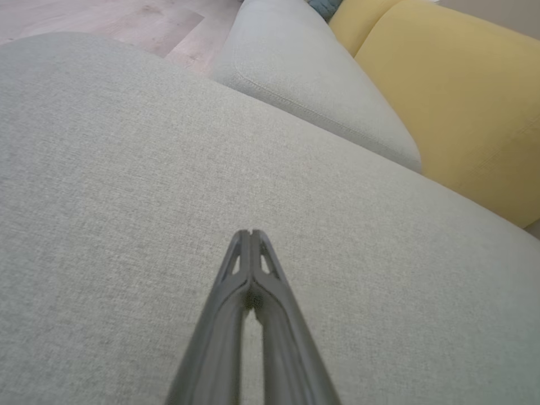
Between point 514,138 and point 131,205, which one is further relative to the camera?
point 514,138

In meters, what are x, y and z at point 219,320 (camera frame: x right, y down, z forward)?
(-0.012, 0.029, 0.065)

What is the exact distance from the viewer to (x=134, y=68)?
0.318 m

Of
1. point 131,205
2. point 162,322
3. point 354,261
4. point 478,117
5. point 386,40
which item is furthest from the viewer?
point 386,40

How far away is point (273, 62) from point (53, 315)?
0.645 m

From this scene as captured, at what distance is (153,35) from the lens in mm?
1392

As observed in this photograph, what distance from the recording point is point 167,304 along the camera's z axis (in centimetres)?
15.0

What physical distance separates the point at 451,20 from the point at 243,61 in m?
0.792

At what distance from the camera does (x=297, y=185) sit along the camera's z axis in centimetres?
27.8

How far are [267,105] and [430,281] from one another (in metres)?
0.313

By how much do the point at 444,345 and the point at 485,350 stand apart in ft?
0.175

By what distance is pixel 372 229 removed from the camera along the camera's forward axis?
281 millimetres

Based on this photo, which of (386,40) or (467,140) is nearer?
(467,140)

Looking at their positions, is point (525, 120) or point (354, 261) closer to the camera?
point (354, 261)

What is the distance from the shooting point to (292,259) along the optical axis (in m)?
0.210

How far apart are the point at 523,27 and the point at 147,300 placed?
4.863ft

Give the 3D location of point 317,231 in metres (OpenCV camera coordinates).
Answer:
(0.041, 0.025, 0.243)

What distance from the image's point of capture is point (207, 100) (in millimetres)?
331

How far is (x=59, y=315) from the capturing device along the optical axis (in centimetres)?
12.3

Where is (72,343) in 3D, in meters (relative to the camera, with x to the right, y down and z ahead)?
(-0.094, 0.068, 0.120)

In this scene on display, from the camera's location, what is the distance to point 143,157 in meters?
0.214

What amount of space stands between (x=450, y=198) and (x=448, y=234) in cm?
14.0

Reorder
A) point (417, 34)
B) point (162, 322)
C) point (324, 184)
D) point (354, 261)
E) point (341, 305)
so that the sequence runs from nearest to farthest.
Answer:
1. point (162, 322)
2. point (341, 305)
3. point (354, 261)
4. point (324, 184)
5. point (417, 34)
